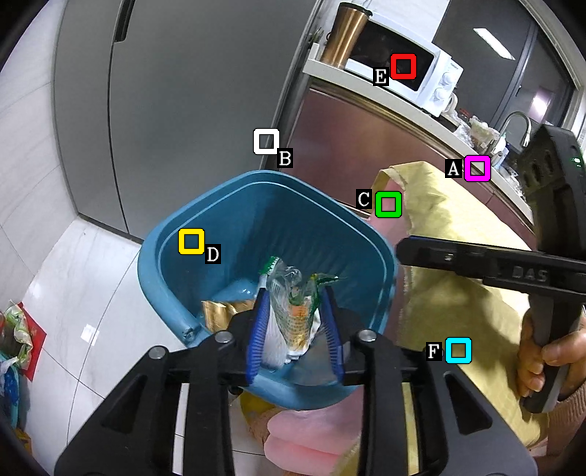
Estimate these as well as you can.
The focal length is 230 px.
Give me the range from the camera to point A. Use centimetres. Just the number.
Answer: 52.6
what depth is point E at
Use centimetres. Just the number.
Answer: 51.7
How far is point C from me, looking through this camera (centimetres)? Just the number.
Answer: 42.4
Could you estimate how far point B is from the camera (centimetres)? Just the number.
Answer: 49.0
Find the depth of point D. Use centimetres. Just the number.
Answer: 19.5
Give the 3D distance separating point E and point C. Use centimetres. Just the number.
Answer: 53.1
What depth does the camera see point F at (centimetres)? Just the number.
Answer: 10.8
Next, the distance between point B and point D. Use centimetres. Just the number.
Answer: 37.2
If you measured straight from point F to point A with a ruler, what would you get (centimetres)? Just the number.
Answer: 70.1
